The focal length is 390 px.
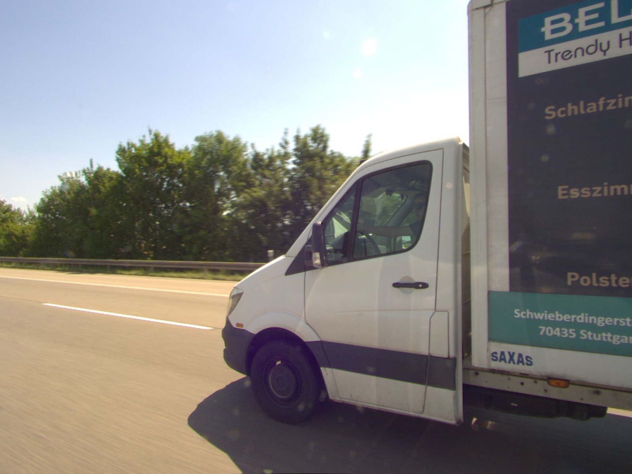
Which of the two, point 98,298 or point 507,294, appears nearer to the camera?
point 507,294

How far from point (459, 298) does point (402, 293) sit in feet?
1.29

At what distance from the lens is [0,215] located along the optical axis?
39247mm

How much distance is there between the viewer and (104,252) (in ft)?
88.4

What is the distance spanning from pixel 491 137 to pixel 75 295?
42.0 ft

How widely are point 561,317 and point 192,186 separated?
22180 millimetres

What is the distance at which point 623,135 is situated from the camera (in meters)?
2.10

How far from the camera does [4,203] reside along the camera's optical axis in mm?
39791

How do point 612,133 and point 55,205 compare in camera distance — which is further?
point 55,205

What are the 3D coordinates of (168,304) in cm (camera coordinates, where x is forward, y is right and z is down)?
(1011, -392, 171)

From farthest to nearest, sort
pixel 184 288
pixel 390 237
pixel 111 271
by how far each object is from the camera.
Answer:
pixel 111 271 > pixel 184 288 > pixel 390 237

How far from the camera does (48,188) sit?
3221 cm

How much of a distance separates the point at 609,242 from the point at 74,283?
17890mm

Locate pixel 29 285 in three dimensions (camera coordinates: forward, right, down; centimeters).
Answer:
(1461, -1108, 182)

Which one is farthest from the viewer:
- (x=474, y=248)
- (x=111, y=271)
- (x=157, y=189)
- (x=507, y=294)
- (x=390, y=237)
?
(x=157, y=189)

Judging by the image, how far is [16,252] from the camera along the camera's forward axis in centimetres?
3437

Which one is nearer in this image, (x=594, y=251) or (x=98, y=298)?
(x=594, y=251)

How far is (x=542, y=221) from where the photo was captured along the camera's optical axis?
2408 mm

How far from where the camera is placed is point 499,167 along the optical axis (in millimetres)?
3033

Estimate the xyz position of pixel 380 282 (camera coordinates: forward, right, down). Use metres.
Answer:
(2.90, 0.48, 0.33)

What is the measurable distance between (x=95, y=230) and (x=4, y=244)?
17.1m

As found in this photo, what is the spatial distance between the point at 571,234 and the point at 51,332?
773 centimetres

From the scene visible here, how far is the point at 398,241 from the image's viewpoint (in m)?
2.87
